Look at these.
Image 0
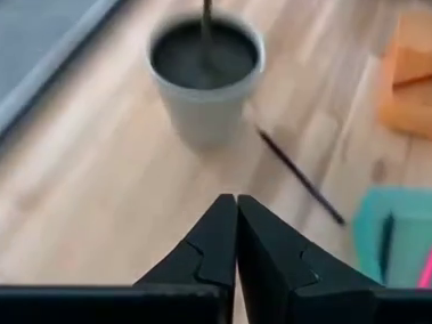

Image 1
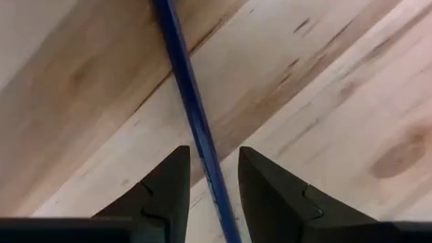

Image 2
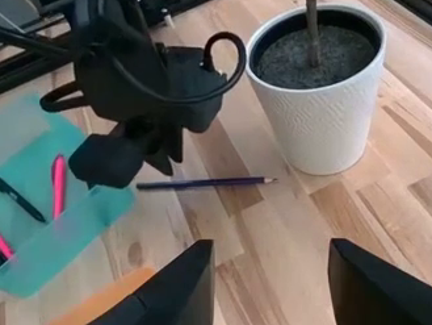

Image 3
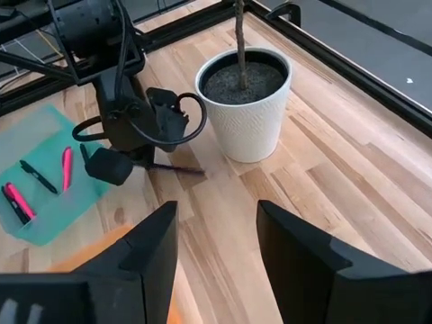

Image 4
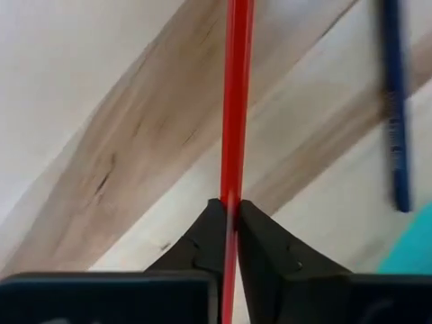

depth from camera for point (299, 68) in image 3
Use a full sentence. Relative to the camera, point (299, 68) in image 3 sits at a depth of 24.1 inches.
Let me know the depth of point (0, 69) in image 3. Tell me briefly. The depth at point (0, 69) in image 3 is 110.1 inches.
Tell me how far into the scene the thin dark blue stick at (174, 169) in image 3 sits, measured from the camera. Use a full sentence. Along the camera's viewing axis, the thin dark blue stick at (174, 169) in image 3 is 19.7 inches out.
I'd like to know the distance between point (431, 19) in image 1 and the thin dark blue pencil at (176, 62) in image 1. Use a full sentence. The straight-line distance between point (431, 19) in image 1 and the thin dark blue pencil at (176, 62) in image 1 is 4.1 inches.
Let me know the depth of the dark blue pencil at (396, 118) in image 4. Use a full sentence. The depth of the dark blue pencil at (396, 118) in image 4 is 4.7 inches.
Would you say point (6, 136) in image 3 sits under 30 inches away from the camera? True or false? true
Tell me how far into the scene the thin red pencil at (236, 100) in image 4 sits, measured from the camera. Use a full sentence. Along the camera's viewing axis, the thin red pencil at (236, 100) in image 4 is 4.2 inches out.
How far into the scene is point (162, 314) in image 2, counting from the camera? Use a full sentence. By my estimate, point (162, 314) in image 2 is 2.6 inches from the camera.
